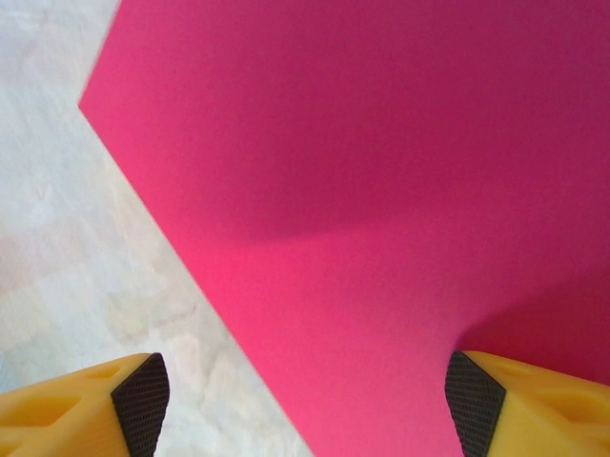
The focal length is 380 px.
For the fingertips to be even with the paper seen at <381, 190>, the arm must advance 0.6 inches.
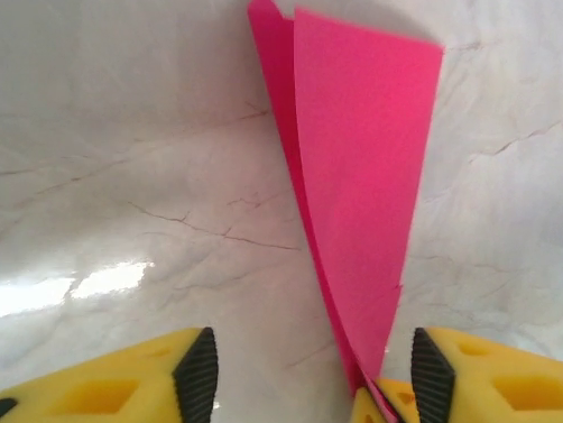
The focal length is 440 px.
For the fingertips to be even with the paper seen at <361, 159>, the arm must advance 3.0 inches.
